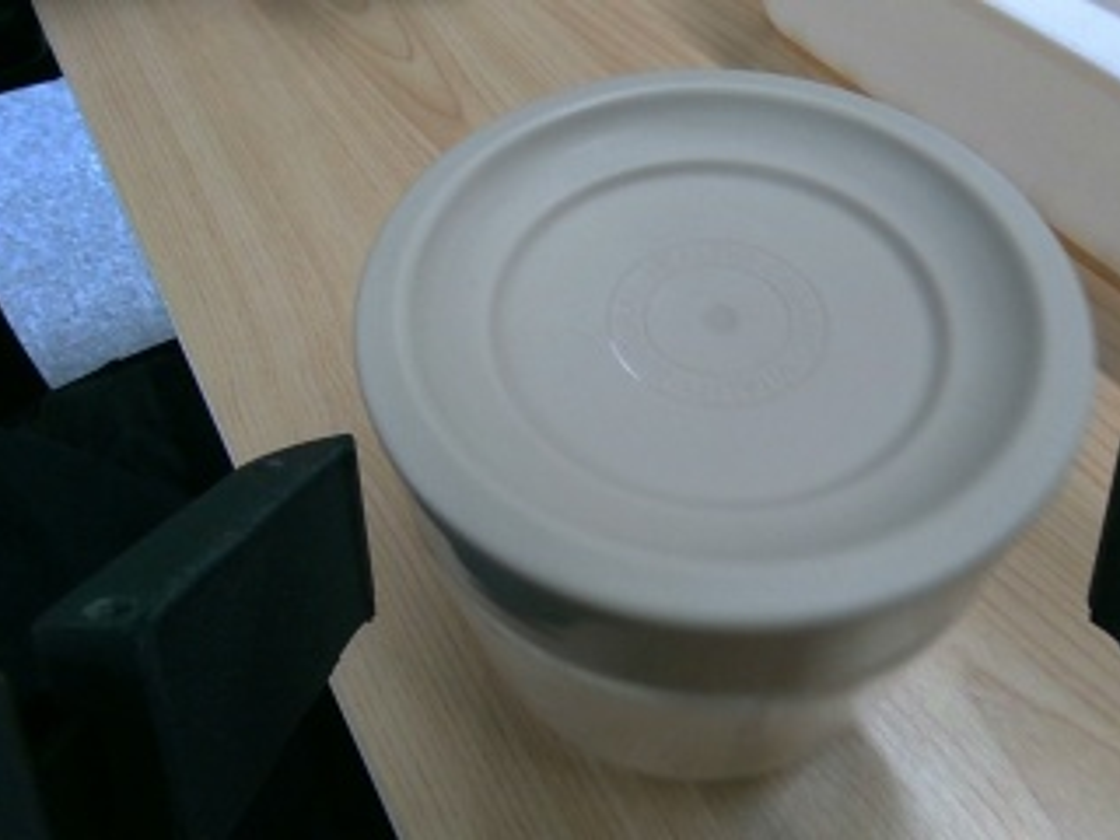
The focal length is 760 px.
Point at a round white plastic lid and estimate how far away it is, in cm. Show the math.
Pixel: (726, 348)
Endpoints: (358, 350), (1090, 350)
Size in the image = 1090 − 358 = 732 px
Actual size ≈ 9.1 cm
Distance = focal length × actual size ÷ size in the image = 760 × 9.1 ÷ 732 = 9.4 cm
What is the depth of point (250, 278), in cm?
20.2
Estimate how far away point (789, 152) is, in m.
0.119
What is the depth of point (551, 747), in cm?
13.7
